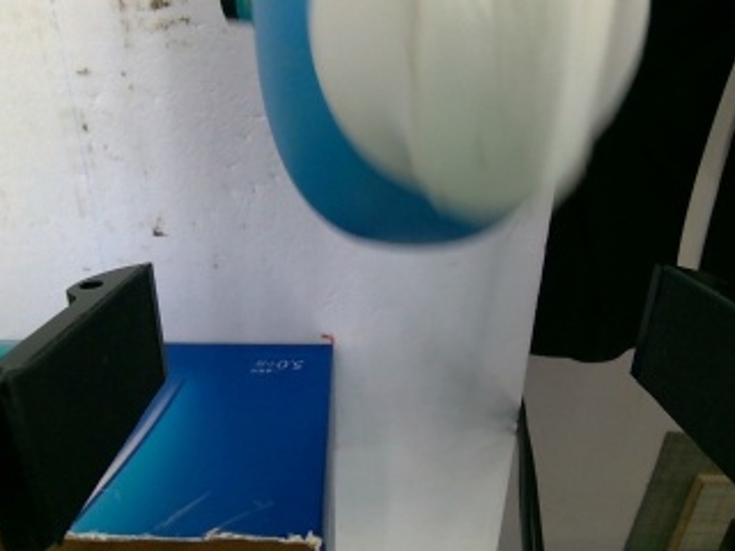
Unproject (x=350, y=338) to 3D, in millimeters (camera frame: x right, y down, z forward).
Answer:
(-12, 45, 354)

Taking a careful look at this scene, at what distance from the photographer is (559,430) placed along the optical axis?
1156mm

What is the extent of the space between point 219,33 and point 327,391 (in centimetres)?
21.7

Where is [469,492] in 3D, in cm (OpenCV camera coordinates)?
(8.5, 18.0, 41.4)

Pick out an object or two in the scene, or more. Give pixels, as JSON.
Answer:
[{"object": "blurred cap", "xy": [465, 95]}]

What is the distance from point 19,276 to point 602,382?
44.22 inches

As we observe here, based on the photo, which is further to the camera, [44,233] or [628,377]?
[628,377]

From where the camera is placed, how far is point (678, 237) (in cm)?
37.6

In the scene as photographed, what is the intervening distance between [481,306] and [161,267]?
219mm

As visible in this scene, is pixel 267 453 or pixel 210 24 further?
pixel 210 24

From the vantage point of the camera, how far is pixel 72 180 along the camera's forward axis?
30.6cm

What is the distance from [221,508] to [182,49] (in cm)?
24.5

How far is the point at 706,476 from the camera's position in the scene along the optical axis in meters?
1.25

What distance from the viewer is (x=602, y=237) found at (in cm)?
39.6

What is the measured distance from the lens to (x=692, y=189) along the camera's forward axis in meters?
0.36

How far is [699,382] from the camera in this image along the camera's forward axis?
0.275 feet

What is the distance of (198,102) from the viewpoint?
29.3 cm

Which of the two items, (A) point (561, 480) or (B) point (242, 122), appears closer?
(B) point (242, 122)
